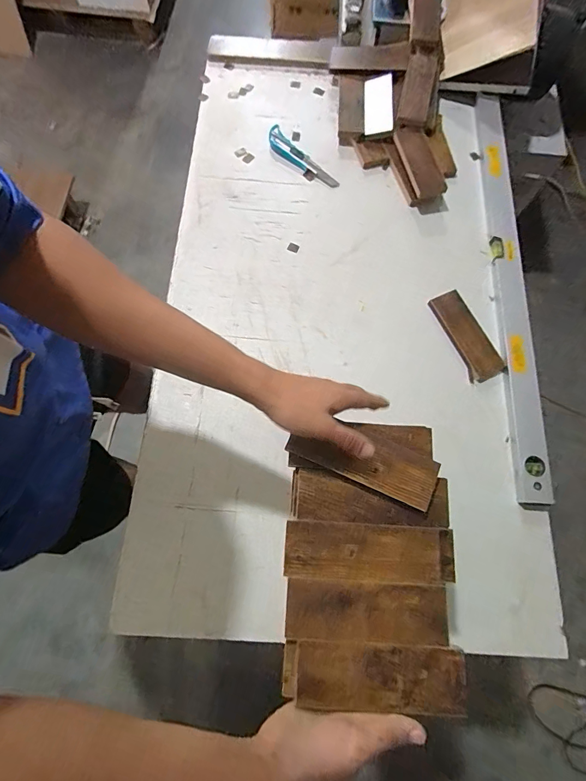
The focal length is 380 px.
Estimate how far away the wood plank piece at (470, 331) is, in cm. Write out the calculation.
Opposite edges: (444, 293), (491, 378)
Physical size across the view ~ 18.6 cm
Size in pixels = sqrt((491 - 444)**2 + (378 - 293)**2) = 97 px
Depth = focal length * physical size / size in pixels = 380 * 18.6 / 97 = 72.9 cm
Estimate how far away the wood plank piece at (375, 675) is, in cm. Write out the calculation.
Opposite edges: (295, 676), (466, 684)
Physical size across the view ~ 17.7 cm
Size in pixels = sqrt((466 - 295)**2 + (684 - 676)**2) = 171 px
Depth = focal length * physical size / size in pixels = 380 * 17.7 / 171 = 39.3 cm
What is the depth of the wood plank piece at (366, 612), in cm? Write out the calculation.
Opposite edges: (286, 610), (447, 616)
Physical size across the view ~ 17.5 cm
Size in pixels = sqrt((447 - 286)**2 + (616 - 610)**2) = 161 px
Depth = focal length * physical size / size in pixels = 380 * 17.5 / 161 = 41.3 cm
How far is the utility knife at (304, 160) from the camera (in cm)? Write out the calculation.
Opposite edges: (270, 127), (334, 188)
Physical size across the view ~ 19.3 cm
Size in pixels = sqrt((334 - 270)**2 + (188 - 127)**2) = 88 px
Depth = focal length * physical size / size in pixels = 380 * 19.3 / 88 = 83.3 cm
